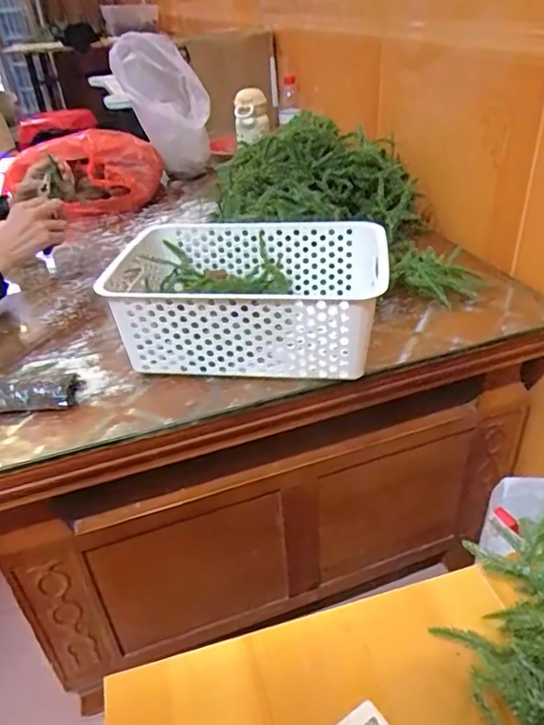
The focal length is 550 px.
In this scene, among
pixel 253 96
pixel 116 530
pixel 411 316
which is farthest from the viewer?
pixel 253 96

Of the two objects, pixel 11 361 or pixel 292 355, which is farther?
pixel 11 361

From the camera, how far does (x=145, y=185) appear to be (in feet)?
3.931

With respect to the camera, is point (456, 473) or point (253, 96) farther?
point (253, 96)

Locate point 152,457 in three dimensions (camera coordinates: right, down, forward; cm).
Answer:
(-13.0, 10.3, 60.0)

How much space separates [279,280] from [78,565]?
44.3 centimetres

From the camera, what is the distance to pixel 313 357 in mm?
598

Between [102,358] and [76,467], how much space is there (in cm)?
16.9

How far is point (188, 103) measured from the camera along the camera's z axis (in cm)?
133.4

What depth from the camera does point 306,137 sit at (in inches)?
37.90

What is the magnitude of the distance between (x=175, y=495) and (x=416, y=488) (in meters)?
0.376

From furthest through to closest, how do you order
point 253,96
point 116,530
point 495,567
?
point 253,96, point 116,530, point 495,567

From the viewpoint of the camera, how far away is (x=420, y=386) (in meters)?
0.688

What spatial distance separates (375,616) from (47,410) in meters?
0.403

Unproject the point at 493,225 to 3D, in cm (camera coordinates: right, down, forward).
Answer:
(34.1, -21.1, 85.0)

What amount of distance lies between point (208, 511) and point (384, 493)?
0.281 metres

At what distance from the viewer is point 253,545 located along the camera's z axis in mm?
775

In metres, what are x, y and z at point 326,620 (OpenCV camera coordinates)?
(0.042, 0.198, 0.424)

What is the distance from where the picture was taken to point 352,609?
0.431 metres

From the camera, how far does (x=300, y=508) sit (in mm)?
767

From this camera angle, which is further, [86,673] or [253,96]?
[253,96]

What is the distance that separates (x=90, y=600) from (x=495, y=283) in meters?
0.714

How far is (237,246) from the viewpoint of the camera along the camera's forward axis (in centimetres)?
74.8
